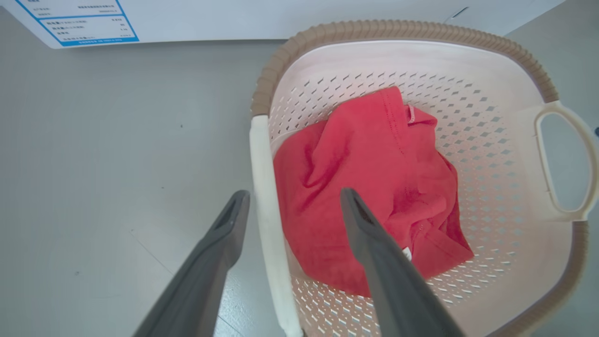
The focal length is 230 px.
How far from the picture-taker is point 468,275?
0.755ft

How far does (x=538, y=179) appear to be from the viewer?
0.715 ft

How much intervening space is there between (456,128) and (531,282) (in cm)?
16.5

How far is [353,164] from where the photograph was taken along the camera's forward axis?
0.20 meters

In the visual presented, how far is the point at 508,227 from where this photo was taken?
9.46 inches

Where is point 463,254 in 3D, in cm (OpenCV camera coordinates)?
(18.3, 10.1, 24.6)

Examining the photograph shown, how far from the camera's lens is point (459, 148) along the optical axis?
26.2 centimetres

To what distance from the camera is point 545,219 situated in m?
0.22

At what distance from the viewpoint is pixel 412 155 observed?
21.9cm

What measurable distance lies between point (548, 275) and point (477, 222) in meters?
0.08

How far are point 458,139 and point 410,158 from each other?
90mm

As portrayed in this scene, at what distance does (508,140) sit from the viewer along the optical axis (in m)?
0.23

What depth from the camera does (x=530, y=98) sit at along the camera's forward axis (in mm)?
206

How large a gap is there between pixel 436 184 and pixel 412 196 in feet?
0.15

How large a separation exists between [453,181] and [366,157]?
0.13 metres

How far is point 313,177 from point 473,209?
0.684 feet

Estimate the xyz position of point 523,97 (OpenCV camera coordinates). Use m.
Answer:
(0.217, -0.063, 0.209)

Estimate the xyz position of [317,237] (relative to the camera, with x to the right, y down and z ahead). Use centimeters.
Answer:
(1.9, 7.0, 21.4)
